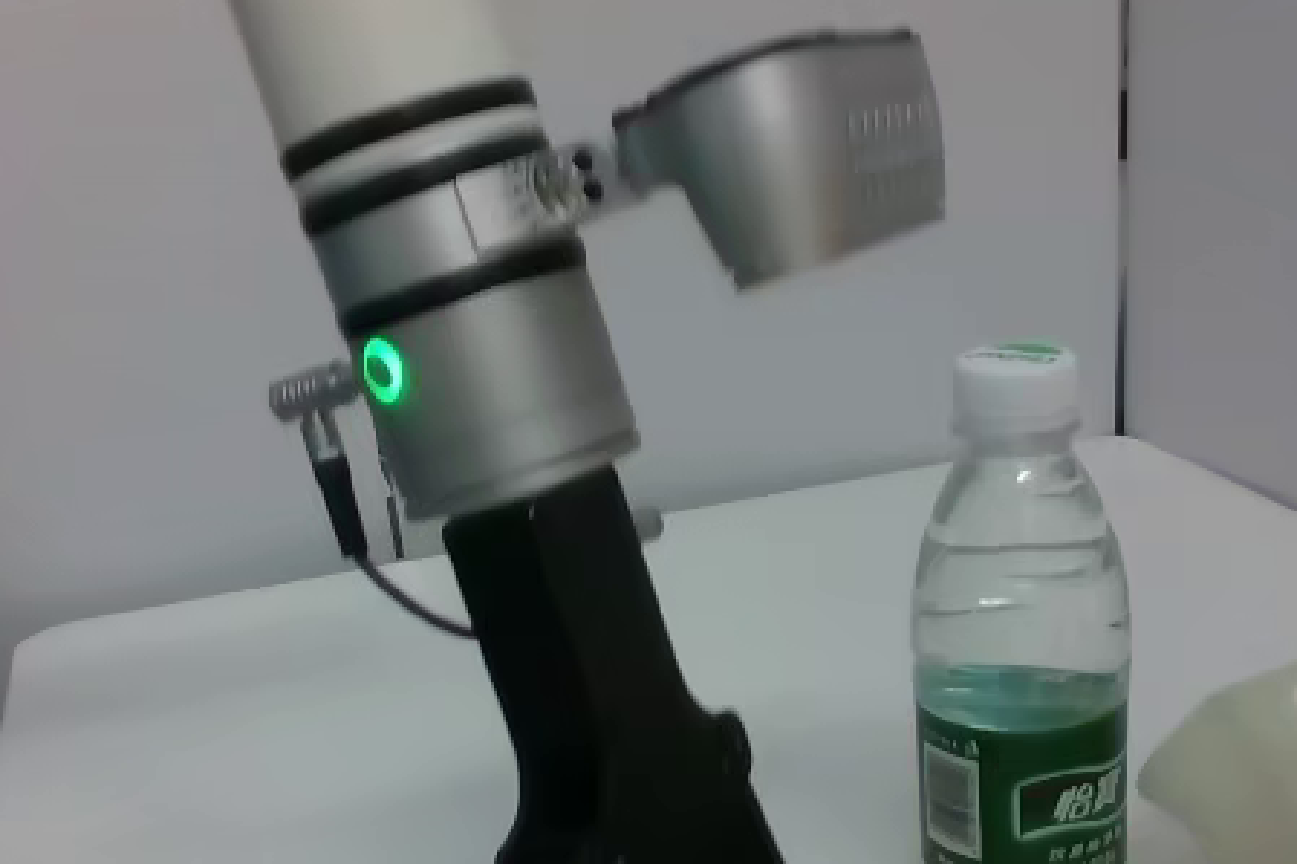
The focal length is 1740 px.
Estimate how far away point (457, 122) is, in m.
0.361
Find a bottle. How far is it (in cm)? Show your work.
Position in the image: (1018, 593)
Edges: (917, 658), (1128, 658)
Size in pixels = 1128 - 917 = 211 px
Actual size ≈ 5.6 cm
Distance from the camera = focal length × actual size / size in pixels = 1740 × 5.6 / 211 = 46.2 cm
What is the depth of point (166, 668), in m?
0.795
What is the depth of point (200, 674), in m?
0.784
